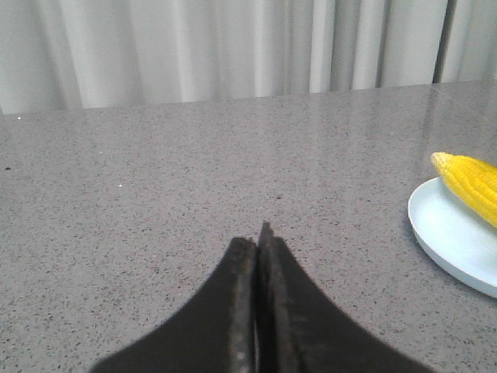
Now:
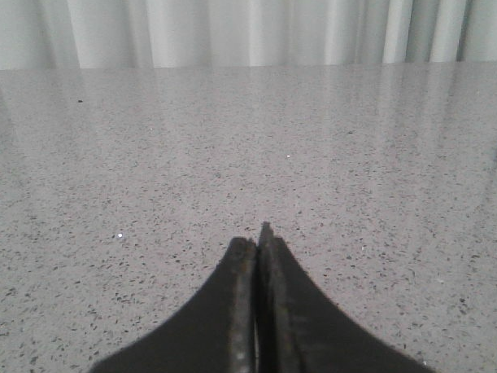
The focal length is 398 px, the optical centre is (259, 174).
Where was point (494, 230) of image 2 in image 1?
[394, 317]
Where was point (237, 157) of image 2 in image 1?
[173, 241]
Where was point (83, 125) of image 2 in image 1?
[13, 203]
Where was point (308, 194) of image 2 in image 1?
hidden
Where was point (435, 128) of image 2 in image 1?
[353, 185]
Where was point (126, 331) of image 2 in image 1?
out of view
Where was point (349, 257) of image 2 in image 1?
hidden
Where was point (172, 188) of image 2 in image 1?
[111, 291]
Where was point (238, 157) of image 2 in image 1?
[174, 241]
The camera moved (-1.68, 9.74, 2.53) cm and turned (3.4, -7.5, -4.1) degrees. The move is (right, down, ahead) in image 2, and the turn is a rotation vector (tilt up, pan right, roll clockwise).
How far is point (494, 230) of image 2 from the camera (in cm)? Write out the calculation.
Same point in image 1: (394, 317)
Lens distortion: small
Corrected for the turn = (394, 317) rotated by (-3.4, 7.5, 4.1) degrees = (447, 365)
Shift in y = 365 - 230 = 135 px
Pixels from centre = 365 - 174 = 191 px
Depth = (focal length × move down - pixels from centre × move ahead) / shift = (398 × 9.74 - 191 × 2.53) / 135 = (3876.52 - 483.23) / 135 = 3393.29 / 135 = 25.1 cm
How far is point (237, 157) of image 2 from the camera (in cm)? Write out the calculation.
Same point in image 1: (173, 241)
Lens distortion: small
Corrected for the turn = (173, 241) rotated by (-3.4, 7.5, 4.1) degrees = (220, 260)
Shift in y = 260 - 157 = 103 px
Pixels from centre = 260 - 174 = 86 px
Depth = (focal length × move down - pixels from centre × move ahead) / shift = (398 × 9.74 - 86 × 2.53) / 103 = (3876.52 - 217.58) / 103 = 3658.94 / 103 = 35.5 cm
